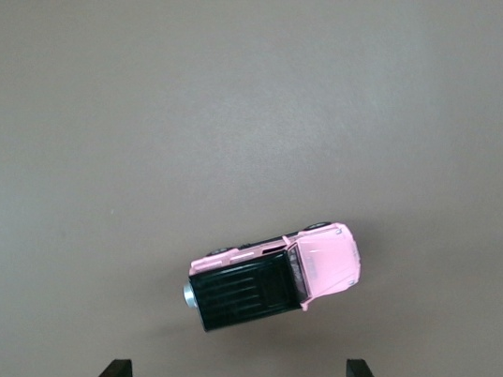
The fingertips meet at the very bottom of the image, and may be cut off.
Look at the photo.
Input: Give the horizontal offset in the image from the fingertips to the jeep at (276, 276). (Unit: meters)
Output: Right: 0.019 m.
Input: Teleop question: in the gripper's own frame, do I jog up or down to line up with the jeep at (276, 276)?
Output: Up.
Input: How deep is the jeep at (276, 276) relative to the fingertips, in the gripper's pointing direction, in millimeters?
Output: Around 88 mm.
